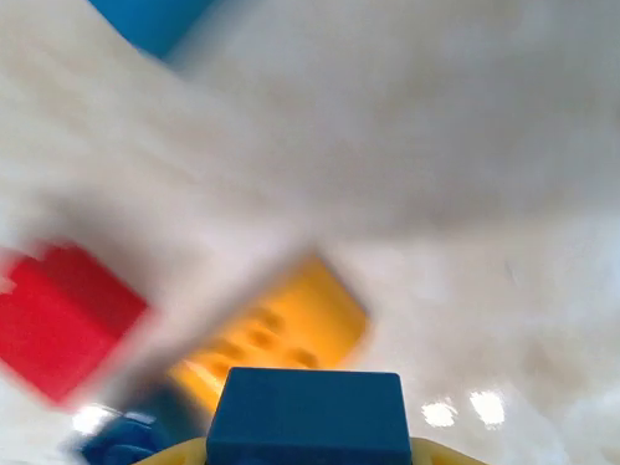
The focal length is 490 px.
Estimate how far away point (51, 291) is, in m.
0.138
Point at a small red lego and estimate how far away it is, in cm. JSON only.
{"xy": [63, 313], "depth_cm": 13.9}
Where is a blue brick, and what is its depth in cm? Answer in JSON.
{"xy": [310, 445], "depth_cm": 7.5}
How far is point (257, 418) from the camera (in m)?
0.081
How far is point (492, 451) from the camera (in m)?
0.173
